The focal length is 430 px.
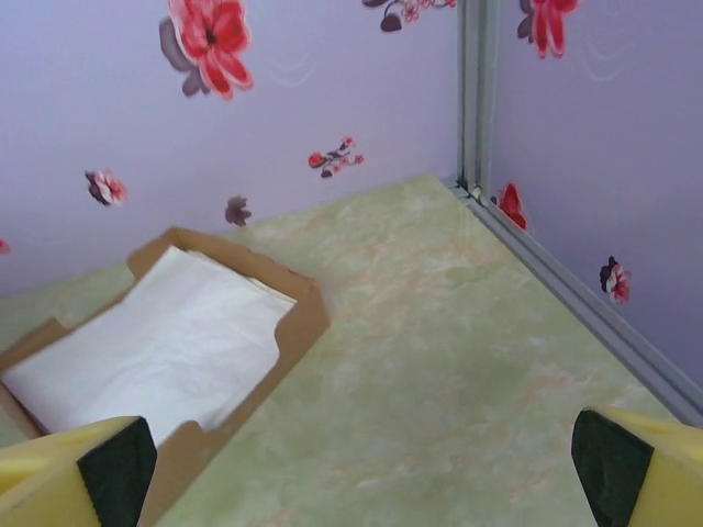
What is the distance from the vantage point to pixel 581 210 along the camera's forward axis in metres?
0.423

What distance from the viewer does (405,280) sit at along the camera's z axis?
428 millimetres

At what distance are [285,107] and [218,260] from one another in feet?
0.618

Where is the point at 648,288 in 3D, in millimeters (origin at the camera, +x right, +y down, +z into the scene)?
(255, 21, 367)

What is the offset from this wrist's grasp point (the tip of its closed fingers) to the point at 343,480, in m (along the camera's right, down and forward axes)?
(-0.009, 0.109, 0.193)

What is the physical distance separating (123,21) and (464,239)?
1.300 feet

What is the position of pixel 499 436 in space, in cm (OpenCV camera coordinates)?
(9.9, 11.8, 29.2)

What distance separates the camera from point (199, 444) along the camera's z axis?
291 millimetres

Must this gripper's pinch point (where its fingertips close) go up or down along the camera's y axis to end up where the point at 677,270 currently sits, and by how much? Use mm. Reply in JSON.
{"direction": "up", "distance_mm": 31}

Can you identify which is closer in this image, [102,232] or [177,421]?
[177,421]

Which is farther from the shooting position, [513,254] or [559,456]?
[513,254]

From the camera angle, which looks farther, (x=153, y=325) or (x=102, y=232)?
(x=102, y=232)

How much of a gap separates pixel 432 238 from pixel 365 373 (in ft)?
0.611

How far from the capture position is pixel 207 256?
1.504 ft

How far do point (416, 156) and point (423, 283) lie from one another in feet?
0.716

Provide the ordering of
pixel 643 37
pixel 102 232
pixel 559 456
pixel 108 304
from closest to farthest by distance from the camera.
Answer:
pixel 559 456 → pixel 643 37 → pixel 108 304 → pixel 102 232

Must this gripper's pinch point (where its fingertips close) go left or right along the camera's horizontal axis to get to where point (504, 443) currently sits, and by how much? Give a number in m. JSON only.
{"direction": "right", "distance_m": 0.100}

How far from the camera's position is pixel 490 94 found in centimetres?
50.4

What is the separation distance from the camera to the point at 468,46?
482 millimetres

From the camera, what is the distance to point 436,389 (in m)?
0.328

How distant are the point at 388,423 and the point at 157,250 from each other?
306 mm

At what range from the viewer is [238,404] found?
31.9 centimetres

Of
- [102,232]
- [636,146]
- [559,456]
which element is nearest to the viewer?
[559,456]

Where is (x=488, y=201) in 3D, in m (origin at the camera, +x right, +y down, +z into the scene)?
(0.182, -0.086, 0.583)

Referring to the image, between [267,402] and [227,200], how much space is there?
0.279 meters

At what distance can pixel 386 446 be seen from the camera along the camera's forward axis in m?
0.300

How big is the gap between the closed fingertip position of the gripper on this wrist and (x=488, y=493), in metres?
0.219
